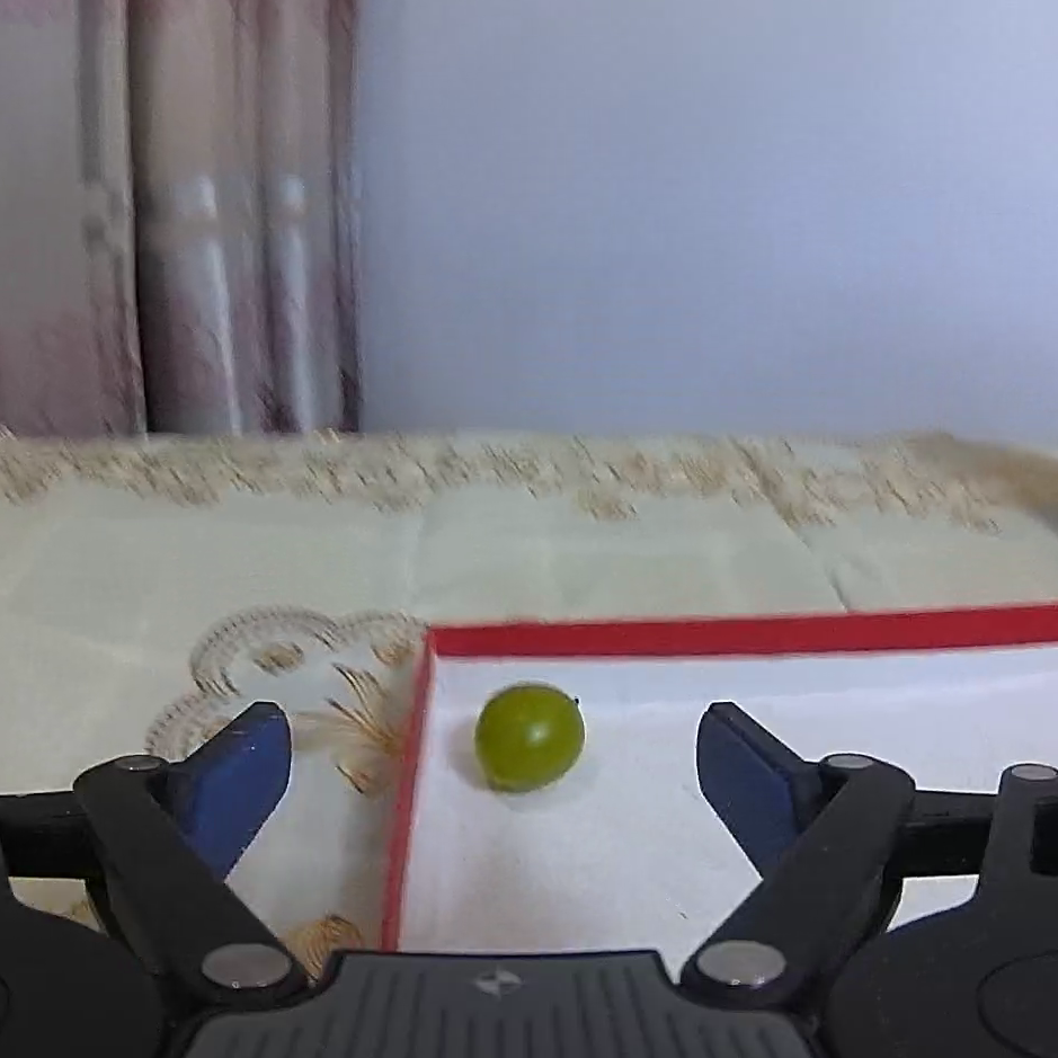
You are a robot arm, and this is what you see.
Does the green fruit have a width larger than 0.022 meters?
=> Yes.
